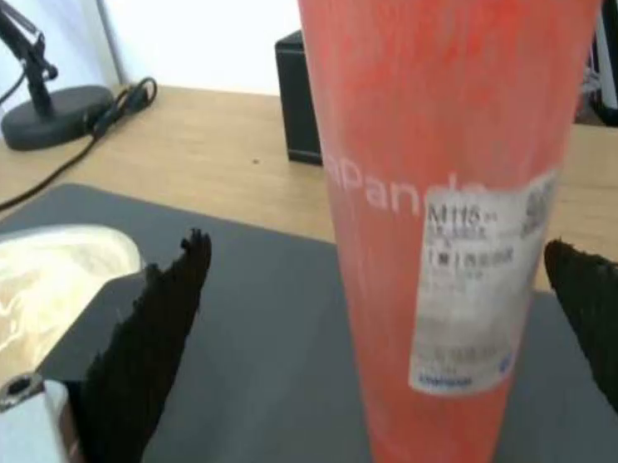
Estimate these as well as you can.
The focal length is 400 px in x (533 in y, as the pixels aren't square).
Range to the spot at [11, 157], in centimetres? 57.9
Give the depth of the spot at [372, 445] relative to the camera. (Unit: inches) 6.9
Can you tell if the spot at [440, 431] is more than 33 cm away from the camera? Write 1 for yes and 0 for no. 0
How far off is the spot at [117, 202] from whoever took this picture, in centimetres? 42.3
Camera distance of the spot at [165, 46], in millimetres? 712
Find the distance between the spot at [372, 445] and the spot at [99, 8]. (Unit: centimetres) 79.0
